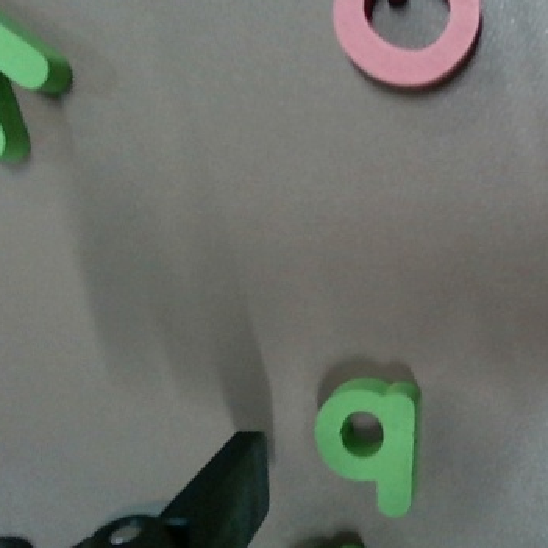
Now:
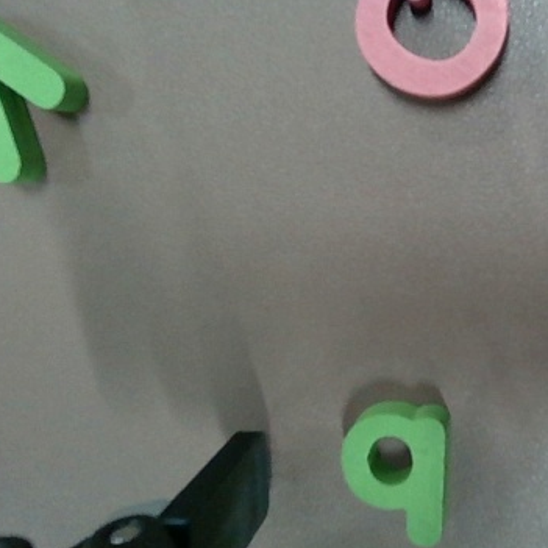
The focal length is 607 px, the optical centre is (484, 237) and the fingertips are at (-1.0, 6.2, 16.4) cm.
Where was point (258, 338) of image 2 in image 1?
[236, 315]
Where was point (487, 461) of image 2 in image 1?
[456, 436]
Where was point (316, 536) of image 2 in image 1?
[291, 506]
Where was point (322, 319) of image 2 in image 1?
[298, 298]
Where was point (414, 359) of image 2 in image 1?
[387, 338]
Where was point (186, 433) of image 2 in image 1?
[181, 409]
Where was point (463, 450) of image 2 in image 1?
[433, 426]
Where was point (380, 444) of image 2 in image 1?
[352, 418]
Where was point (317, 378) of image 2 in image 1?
[294, 355]
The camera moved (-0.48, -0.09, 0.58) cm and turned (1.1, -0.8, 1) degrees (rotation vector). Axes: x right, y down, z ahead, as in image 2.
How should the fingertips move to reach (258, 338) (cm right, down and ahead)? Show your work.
Same point in image 1: (236, 315)
Lens distortion: small
Corrected for the turn = (236, 315) rotated by (-1.1, 0.8, -1) degrees = (247, 331)
Parallax in x = 247 - 258 = -11 px
Pixels from centre = 247 - 484 = -237 px
Depth = (focal length * move right - pixels from centre * move ahead) / parallax = (607 * (-0.48) - (-237) * 0.58) / (-11) = (-291.36 - (-137.46)) / (-11) = -153.9 / (-11) = 14.0 cm
Right of the camera = (x - centre x) * depth / focal length = (258 - 484) * 14.0 / 607 = -5.2 cm
Down from the camera = (y - centre y) * depth / focal length = (338 - 237) * 14.0 / 607 = 2.3 cm
From the fingertips = (right, down, depth) - fingertips = (-5.2, 2.3, 14.0) - (-1.0, 6.2, 16.4) = (-4.2, -3.9, -2.4) cm
Between the fingers? no
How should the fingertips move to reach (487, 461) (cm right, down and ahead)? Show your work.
Same point in image 1: (456, 436)
Lens distortion: small
Corrected for the turn = (456, 436) rotated by (-1.1, 0.8, -1) degrees = (468, 449)
Parallax in x = 468 - 487 = -19 px
Pixels from centre = 468 - 484 = -16 px
Depth = (focal length * move right - pixels from centre * move ahead) / parallax = (607 * (-0.48) - (-16) * 0.58) / (-19) = (-291.36 - (-9.28)) / (-19) = -282.08 / (-19) = 14.8 cm
Right of the camera = (x - centre x) * depth / focal length = (487 - 484) * 14.8 / 607 = 0.1 cm
Down from the camera = (y - centre y) * depth / focal length = (461 - 237) * 14.8 / 607 = 5.5 cm
From the fingertips = (right, down, depth) - fingertips = (0.1, 5.5, 14.8) - (-1.0, 6.2, 16.4) = (1.1, -0.7, -1.6) cm
Between the fingers? yes
